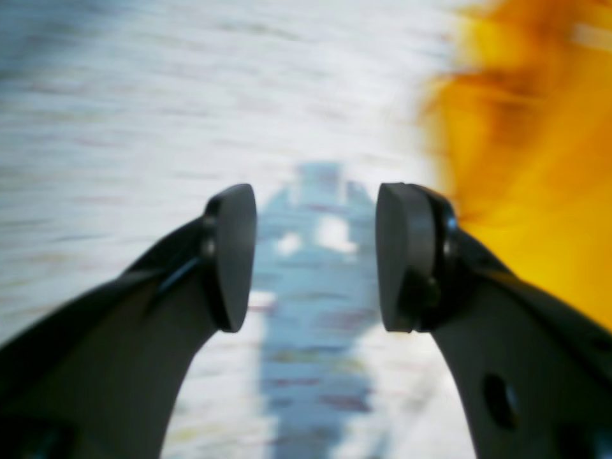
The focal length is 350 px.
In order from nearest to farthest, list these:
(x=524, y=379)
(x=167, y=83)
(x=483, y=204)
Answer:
(x=524, y=379), (x=483, y=204), (x=167, y=83)

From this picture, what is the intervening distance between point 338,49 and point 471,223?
163mm

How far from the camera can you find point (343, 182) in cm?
25.4

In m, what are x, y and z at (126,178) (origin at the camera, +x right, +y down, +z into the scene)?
(-0.161, -0.046, 0.321)

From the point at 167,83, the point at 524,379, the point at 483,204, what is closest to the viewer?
the point at 524,379

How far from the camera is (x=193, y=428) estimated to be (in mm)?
274

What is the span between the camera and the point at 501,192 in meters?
0.226

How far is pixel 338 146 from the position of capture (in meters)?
0.257

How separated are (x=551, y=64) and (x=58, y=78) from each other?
437 millimetres

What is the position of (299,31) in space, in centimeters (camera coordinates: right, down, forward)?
(-0.4, -15.7, 27.7)

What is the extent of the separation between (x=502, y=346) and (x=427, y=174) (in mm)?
184

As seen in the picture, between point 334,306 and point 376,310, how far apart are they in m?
0.030

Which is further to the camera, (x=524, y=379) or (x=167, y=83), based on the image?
(x=167, y=83)

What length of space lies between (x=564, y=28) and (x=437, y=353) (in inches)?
9.25

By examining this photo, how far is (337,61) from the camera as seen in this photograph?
26.3cm

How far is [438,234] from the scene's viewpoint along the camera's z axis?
8.5 centimetres

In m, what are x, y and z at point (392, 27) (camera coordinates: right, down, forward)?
(0.064, -0.148, 0.251)

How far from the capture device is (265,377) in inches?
10.27

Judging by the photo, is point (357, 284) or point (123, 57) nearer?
point (357, 284)

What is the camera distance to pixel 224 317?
98 millimetres

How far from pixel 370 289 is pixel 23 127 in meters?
0.387

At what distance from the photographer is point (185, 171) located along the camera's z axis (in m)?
0.301

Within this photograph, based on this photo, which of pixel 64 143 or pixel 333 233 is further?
pixel 64 143
